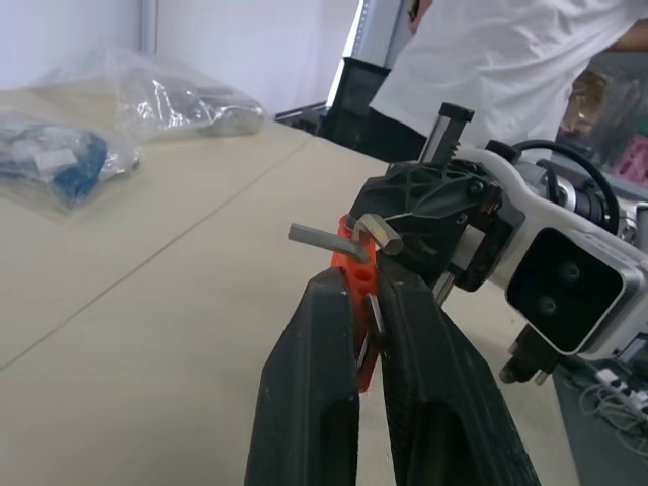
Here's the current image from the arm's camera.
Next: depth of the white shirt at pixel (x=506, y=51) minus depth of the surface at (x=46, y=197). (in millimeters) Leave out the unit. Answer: 452
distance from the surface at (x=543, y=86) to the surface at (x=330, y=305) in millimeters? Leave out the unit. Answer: 960
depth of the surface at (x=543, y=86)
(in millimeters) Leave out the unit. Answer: 838
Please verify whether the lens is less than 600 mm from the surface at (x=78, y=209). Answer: yes
